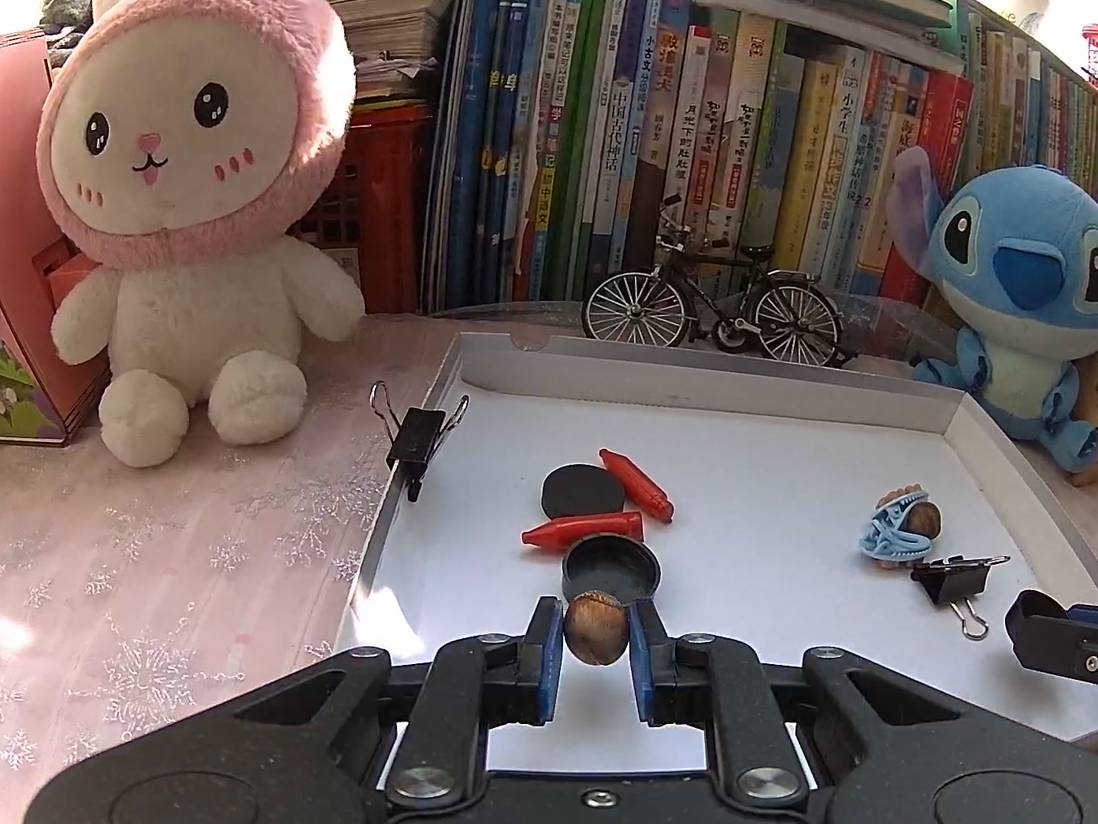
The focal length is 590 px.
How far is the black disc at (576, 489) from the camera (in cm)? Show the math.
True size: about 3.3 cm
Opposite edges: (542, 493), (622, 485)
Size in the image = sqrt((622 - 542)^2 + (493 - 485)^2) = 80 px
Depth = focal length * true size / size in the image = 590 * 3.3 / 80 = 24.3 cm
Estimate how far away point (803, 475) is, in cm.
27.4
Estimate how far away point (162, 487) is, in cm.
21.3
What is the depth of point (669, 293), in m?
0.37
